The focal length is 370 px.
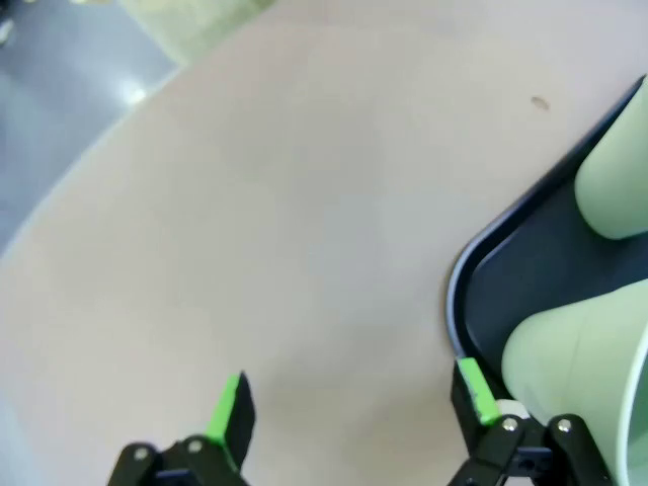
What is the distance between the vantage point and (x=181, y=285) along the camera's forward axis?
0.865 feet

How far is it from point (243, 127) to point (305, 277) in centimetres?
13.2

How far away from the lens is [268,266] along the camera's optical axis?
0.25m

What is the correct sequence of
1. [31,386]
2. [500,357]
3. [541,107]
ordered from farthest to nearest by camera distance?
[31,386] → [541,107] → [500,357]

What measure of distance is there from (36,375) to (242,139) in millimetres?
316

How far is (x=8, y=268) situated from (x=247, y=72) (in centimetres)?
35.0

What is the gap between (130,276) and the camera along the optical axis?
0.903 feet

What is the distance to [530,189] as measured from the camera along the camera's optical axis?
0.22 meters

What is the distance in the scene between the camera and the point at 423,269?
23.2cm

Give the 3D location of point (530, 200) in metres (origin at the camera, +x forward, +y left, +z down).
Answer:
(0.219, -0.138, -0.032)

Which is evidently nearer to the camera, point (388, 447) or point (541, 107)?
point (388, 447)

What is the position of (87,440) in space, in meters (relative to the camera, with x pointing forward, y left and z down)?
(0.257, 0.217, 0.176)

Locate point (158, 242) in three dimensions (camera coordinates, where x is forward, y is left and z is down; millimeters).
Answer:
(275, 132, -5)

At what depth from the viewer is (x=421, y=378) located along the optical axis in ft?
0.72

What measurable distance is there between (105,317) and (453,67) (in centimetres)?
35.2

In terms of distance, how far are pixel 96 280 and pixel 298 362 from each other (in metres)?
0.19

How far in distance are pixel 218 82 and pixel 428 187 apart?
0.20m

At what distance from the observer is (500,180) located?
0.762 ft

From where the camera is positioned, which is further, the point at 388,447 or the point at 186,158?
the point at 186,158

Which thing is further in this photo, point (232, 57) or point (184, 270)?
point (232, 57)

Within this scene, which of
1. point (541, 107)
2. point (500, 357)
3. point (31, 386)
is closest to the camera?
point (500, 357)

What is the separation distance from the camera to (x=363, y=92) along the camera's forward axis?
10.41 inches

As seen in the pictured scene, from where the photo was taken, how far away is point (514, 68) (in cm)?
24.5
